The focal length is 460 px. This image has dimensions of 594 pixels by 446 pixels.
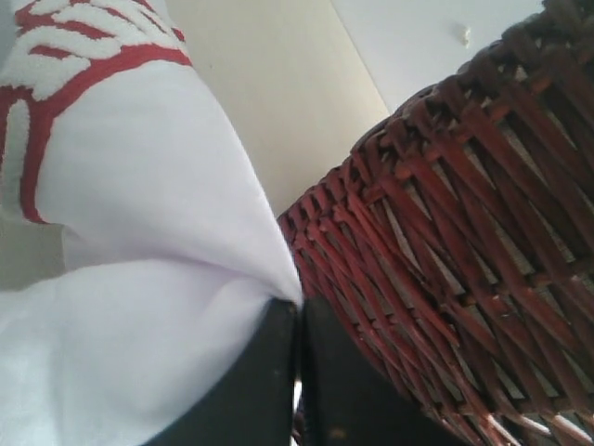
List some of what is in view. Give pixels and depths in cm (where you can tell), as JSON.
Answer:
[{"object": "red-outlined letters", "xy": [56, 56]}, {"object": "brown wicker basket", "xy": [445, 233], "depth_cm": 16.7}]

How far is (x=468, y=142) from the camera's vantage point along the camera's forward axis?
0.151 meters

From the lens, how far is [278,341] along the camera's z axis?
0.092m

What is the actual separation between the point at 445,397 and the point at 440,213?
0.082 meters

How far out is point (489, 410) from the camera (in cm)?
17.9

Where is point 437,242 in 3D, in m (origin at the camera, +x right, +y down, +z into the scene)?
(0.053, 0.014, 0.171)

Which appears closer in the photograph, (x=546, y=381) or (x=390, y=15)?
(x=546, y=381)

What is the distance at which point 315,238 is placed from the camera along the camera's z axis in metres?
0.218

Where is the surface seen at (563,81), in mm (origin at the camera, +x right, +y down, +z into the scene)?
(73, -34, 126)

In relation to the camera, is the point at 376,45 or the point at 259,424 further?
the point at 376,45

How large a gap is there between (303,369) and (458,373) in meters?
0.105

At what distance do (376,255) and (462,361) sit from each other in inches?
2.06

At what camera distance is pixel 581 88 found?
124 millimetres

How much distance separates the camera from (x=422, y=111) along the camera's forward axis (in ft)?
0.550

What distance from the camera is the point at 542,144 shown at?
0.136 metres

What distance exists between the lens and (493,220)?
0.154m

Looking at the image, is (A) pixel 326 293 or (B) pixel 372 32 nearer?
(A) pixel 326 293

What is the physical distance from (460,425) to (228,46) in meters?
0.379
